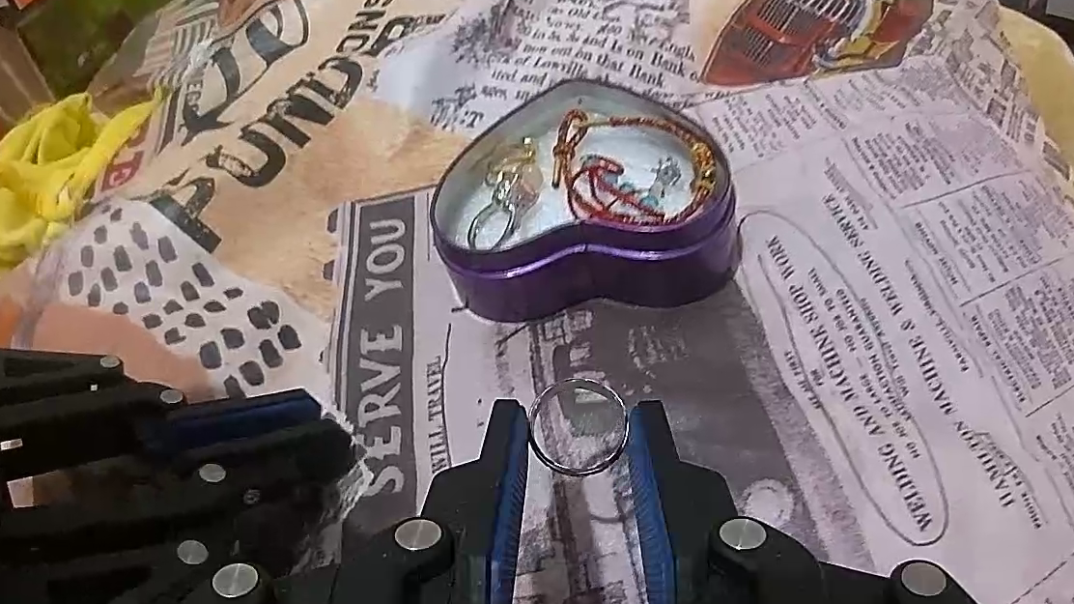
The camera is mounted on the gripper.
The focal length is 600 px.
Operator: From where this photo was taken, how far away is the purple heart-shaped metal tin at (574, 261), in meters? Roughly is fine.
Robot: 0.19
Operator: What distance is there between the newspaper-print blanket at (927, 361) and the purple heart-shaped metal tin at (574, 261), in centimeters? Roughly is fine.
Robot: 12
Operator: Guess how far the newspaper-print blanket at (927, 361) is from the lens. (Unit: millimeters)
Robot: 159
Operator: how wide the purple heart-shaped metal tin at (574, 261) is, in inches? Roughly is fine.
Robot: 4
